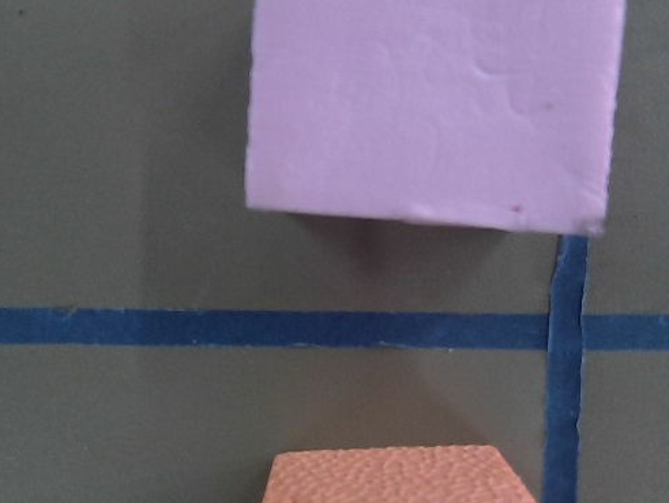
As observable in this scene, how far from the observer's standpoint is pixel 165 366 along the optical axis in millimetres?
170

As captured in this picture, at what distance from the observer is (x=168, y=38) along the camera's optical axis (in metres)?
0.17

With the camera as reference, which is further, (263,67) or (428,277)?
(428,277)

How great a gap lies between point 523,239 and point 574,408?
0.05 meters

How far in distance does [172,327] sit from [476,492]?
0.287 feet

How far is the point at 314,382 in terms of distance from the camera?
0.557ft

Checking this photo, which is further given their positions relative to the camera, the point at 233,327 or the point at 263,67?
the point at 233,327

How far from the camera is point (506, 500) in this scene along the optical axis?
130 millimetres

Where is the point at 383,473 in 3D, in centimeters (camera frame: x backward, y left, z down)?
(-14.8, -1.2, 5.3)

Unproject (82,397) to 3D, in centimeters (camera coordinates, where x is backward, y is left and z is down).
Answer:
(-17.0, 6.7, 3.9)

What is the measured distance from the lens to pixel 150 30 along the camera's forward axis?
6.49 inches

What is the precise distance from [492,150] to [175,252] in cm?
9.3

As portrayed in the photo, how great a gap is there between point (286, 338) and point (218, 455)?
0.04m

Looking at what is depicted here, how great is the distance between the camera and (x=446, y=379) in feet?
0.56

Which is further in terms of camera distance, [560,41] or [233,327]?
[233,327]

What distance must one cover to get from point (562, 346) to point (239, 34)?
0.12 metres

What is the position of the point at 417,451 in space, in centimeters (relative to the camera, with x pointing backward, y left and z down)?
(-16.2, -2.2, 5.2)

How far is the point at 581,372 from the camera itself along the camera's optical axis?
0.17 metres

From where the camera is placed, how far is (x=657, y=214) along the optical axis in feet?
0.55

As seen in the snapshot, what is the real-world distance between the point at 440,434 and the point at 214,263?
0.08 m

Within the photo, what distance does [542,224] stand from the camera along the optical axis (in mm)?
109
